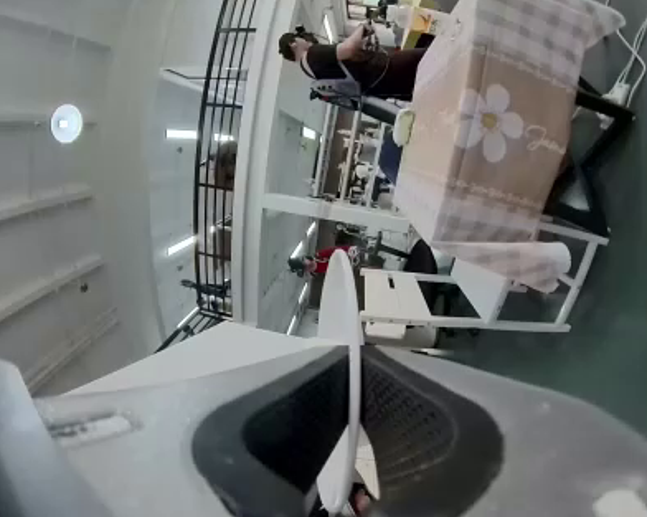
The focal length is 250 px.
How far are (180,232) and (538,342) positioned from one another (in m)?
5.351

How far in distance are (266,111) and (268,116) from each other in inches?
3.03

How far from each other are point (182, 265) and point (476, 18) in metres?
5.518

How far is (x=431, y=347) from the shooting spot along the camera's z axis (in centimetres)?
198.3

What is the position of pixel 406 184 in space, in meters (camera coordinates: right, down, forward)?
(0.311, -0.276, 0.871)

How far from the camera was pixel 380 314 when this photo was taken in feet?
2.569

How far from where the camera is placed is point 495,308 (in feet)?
2.240

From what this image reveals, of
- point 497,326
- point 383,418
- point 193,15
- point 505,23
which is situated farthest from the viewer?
point 193,15

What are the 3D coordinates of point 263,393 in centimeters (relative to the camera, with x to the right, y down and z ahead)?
(-1.8, 3.9, 7.0)

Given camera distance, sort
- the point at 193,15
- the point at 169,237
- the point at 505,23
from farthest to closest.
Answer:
the point at 169,237 → the point at 193,15 → the point at 505,23

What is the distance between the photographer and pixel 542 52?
0.317m

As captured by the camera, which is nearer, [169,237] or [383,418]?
[383,418]

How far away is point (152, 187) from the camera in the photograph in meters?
4.021

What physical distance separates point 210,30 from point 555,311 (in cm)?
526.6

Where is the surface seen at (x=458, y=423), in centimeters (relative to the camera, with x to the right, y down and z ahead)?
(3.3, 4.4, 5.4)

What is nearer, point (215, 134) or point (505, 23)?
point (505, 23)

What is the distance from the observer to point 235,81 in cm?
323.4

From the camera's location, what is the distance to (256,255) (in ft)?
13.221

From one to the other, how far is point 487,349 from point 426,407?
5.138 ft

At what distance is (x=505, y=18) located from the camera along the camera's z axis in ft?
1.006

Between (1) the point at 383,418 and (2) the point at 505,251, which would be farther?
(2) the point at 505,251

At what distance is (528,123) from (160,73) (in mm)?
5413

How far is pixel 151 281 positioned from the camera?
4183mm
